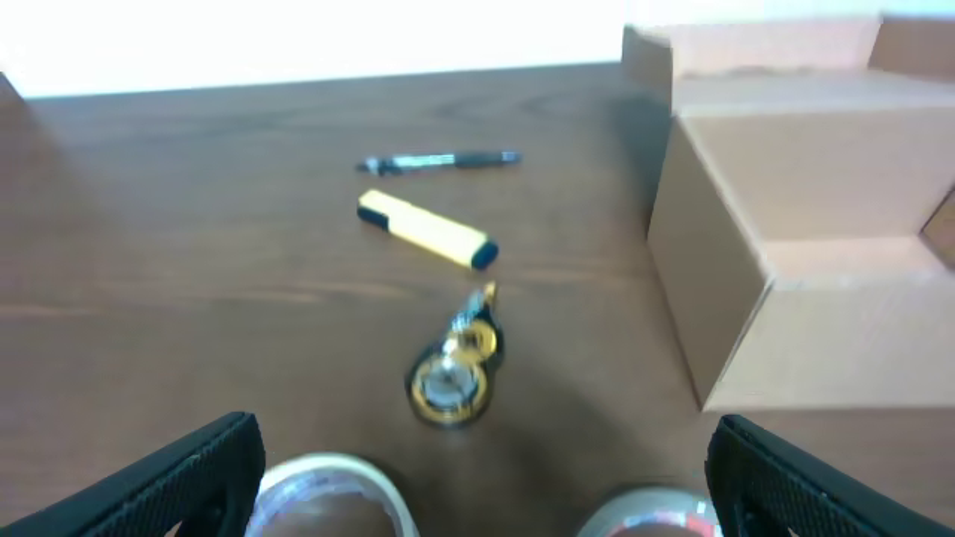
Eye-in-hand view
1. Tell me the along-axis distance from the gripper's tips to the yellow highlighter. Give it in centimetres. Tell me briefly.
Roughly 24.0 cm.
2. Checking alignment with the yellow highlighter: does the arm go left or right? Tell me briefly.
Left.
